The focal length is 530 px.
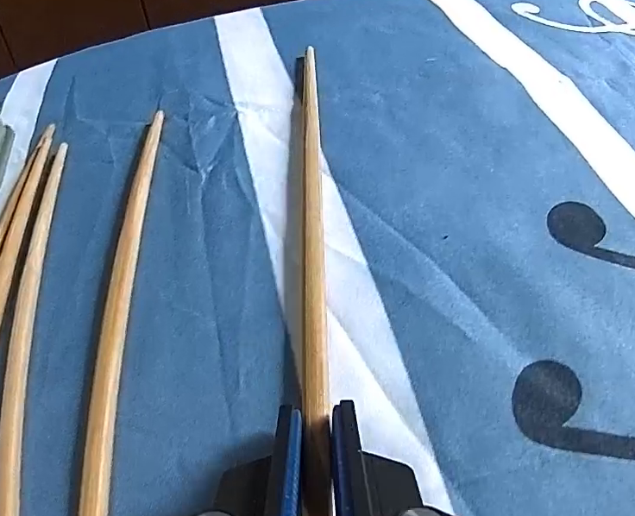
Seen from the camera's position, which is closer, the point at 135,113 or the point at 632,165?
the point at 632,165

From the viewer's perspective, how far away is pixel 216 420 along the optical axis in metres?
0.132

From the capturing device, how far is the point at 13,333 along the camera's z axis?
148 mm

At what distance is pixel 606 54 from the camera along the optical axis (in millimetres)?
252

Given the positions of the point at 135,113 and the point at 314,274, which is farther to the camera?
the point at 135,113

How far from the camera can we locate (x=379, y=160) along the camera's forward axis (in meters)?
0.195

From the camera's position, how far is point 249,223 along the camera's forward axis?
178 millimetres

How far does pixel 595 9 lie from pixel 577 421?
29.7 centimetres

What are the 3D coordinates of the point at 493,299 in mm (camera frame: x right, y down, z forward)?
(51, 12, 150)

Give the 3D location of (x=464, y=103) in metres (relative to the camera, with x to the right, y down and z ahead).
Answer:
(0.063, -0.068, 0.219)

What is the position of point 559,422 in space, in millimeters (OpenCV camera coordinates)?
(62, 42, 123)

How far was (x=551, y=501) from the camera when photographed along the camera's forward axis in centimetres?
10.9

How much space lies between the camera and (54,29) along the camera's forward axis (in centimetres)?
114.6

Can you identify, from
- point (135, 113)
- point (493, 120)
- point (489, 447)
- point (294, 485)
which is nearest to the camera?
point (294, 485)

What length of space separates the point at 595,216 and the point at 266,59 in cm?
17.3

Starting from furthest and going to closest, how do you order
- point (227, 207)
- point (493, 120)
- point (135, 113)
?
1. point (135, 113)
2. point (493, 120)
3. point (227, 207)

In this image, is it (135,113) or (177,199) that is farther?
(135,113)

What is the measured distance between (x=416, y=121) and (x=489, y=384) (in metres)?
0.119

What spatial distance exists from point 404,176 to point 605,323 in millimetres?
86

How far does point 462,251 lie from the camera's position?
16.4 cm

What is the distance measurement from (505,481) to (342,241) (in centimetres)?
8.9

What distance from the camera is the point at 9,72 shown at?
3.864 feet

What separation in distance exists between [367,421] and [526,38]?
23.6 centimetres
